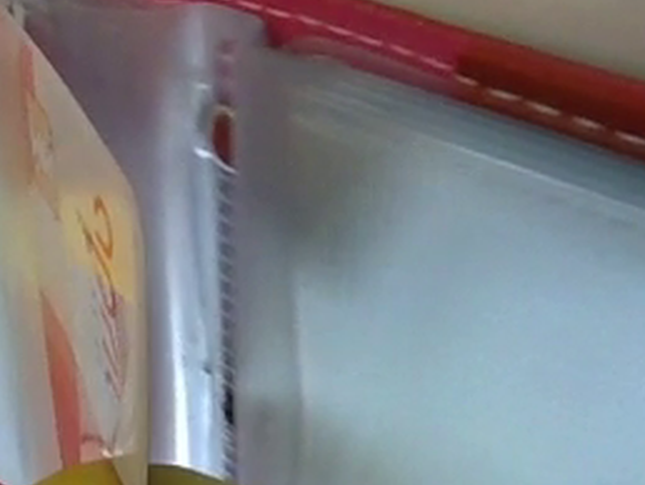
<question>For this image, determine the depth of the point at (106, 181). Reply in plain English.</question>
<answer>From where the picture was taken, the point at (106, 181) is about 9.7 cm away.</answer>
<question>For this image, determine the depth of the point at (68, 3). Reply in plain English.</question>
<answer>From where the picture was taken, the point at (68, 3) is about 9.4 cm away.</answer>
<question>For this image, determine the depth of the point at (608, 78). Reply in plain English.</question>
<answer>From where the picture was taken, the point at (608, 78) is about 6.9 cm away.</answer>
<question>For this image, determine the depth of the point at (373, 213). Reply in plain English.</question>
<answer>From where the picture was taken, the point at (373, 213) is about 8.6 cm away.</answer>
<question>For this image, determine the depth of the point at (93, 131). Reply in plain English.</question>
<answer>From where the picture was taken, the point at (93, 131) is about 9.6 cm away.</answer>
